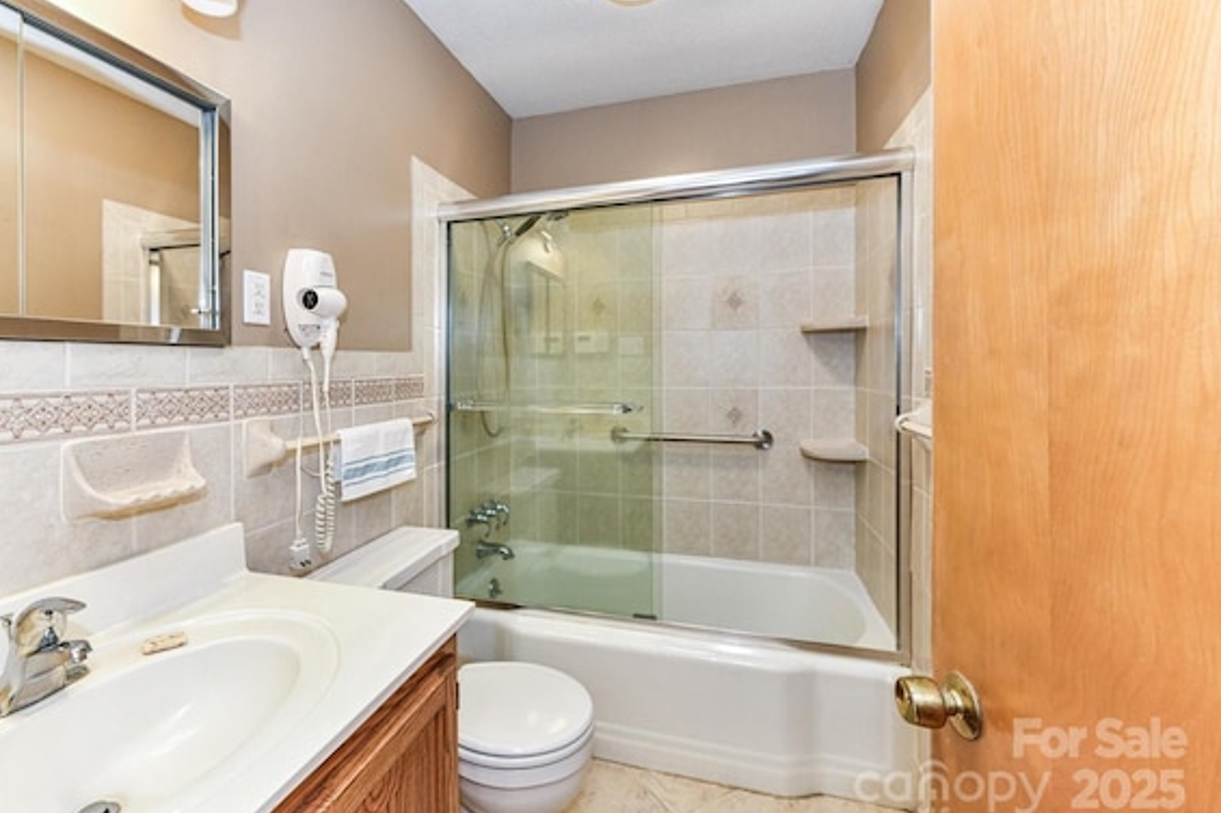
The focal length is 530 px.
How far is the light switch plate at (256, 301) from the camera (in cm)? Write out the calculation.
Opposite edges: (256, 270), (256, 326)
Real span ≈ 12.4 cm
Apparent span = 326 - 270 = 56 px
Distance = focal length * real span / apparent span = 530 * 12.4 / 56 = 117.4 cm
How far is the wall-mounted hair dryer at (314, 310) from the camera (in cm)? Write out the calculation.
Opposite edges: (326, 252), (326, 359)
Real span ≈ 25.6 cm
Apparent span = 359 - 252 = 107 px
Distance = focal length * real span / apparent span = 530 * 25.6 / 107 = 126.8 cm
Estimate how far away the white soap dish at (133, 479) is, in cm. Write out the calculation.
Opposite edges: (62, 500), (207, 482)
Real span ≈ 24.9 cm
Apparent span = sqrt((207 - 62)^2 + (500 - 482)^2) = 146 px
Distance = focal length * real span / apparent span = 530 * 24.9 / 146 = 90.4 cm
